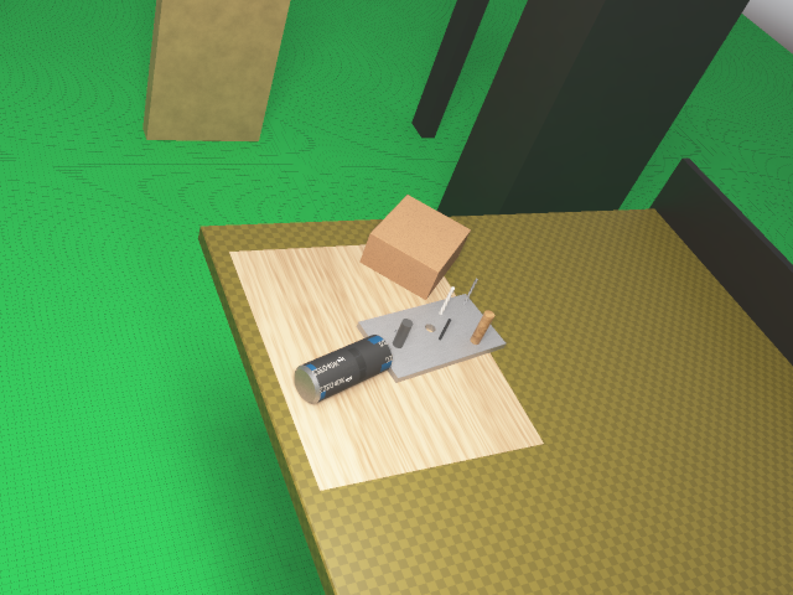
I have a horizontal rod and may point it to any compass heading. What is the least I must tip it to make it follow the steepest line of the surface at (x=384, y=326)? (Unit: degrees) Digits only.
0
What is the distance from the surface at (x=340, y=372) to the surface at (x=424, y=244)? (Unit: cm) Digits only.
30.6
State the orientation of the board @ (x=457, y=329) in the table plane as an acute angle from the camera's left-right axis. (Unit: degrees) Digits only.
33
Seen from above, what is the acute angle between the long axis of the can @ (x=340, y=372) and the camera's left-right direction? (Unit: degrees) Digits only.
41
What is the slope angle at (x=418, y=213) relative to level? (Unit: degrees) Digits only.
0
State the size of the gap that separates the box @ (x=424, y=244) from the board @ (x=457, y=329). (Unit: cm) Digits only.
1.4
